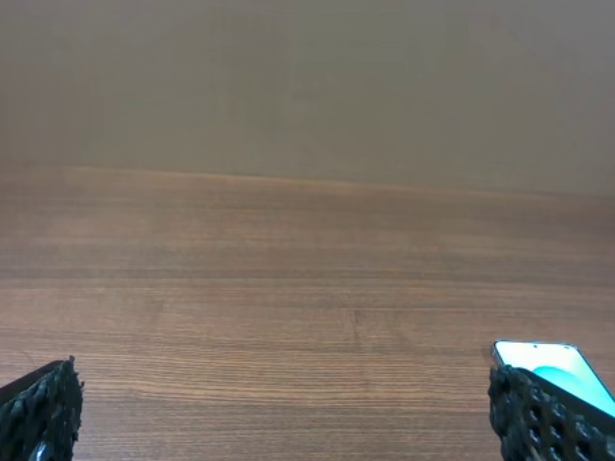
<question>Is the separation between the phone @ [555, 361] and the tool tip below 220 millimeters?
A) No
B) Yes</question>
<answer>A</answer>
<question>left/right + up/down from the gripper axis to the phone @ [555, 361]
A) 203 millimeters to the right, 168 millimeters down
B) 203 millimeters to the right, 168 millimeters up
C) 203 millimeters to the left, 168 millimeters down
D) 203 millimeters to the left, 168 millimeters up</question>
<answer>A</answer>
